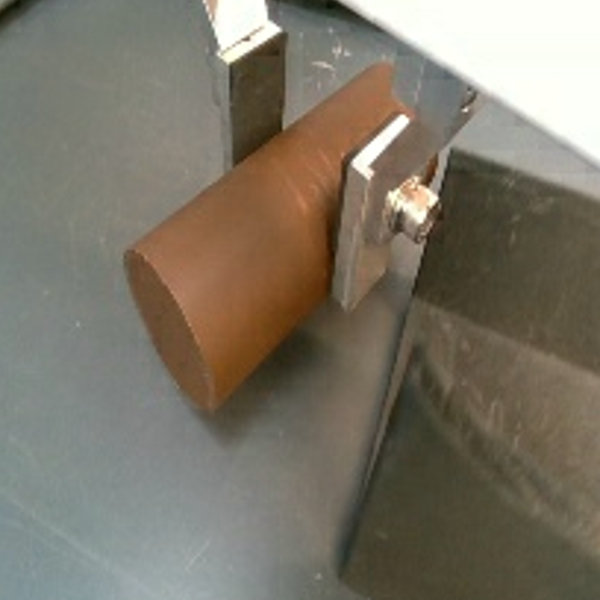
range the spot at 304,569 to the spot at 577,580 (centimeters) = 6.7
the spot at 177,557 camera depth (centimeters) = 12.2
the spot at 251,98 distance from lens (centimeters) = 14.7
camera depth of the spot at 169,151 (centimeters) = 20.7
the spot at 389,36 distance to camera (centimeters) = 27.0
